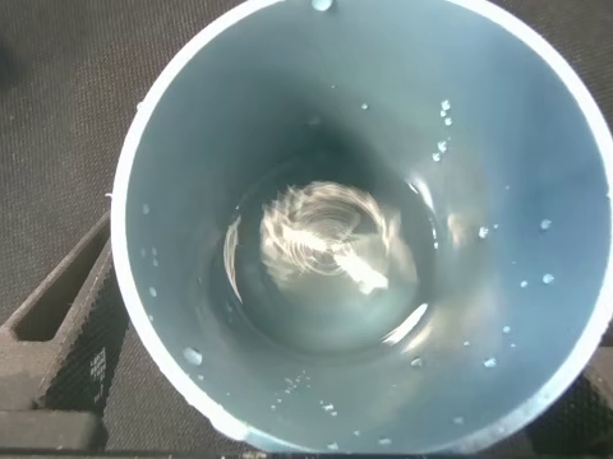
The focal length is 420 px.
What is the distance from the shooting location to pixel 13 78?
164 millimetres

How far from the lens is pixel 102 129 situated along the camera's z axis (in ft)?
0.53

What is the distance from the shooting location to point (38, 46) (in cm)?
16.6

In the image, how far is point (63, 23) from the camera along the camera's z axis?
0.551 ft

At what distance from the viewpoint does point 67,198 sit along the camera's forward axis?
6.14 inches

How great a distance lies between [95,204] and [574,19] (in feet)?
0.66

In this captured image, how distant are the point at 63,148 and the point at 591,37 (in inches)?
8.33

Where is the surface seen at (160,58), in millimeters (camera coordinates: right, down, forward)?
(-60, -70, 165)

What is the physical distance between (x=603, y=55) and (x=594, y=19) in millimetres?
15

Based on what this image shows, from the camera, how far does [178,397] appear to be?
0.15m

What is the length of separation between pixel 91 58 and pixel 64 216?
0.07 meters

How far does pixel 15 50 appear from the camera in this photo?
166mm

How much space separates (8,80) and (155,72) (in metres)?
0.06

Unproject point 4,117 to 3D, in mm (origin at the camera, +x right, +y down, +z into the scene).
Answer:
(-125, -46, 161)

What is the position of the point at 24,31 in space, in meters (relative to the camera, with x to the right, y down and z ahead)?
(-0.120, -0.085, 0.167)

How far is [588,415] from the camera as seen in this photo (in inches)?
3.01

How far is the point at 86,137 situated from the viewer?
160mm
